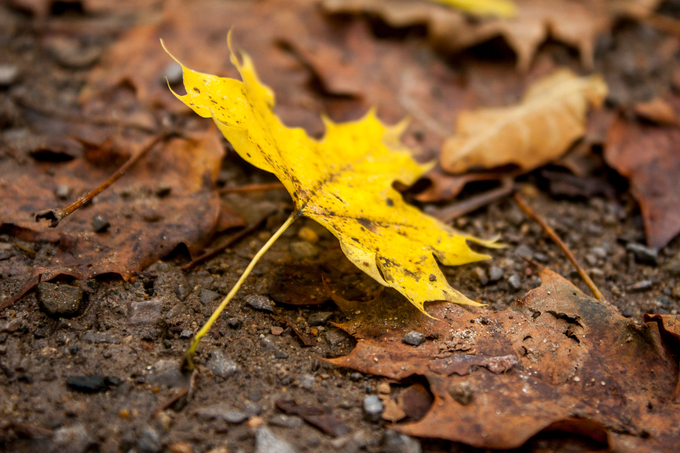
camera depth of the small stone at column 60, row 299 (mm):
183
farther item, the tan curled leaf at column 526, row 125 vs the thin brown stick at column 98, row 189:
tan curled leaf
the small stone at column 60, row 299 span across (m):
0.013
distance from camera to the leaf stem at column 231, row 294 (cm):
16.3
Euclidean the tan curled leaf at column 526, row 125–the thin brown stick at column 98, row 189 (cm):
16.2
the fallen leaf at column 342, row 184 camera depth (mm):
201
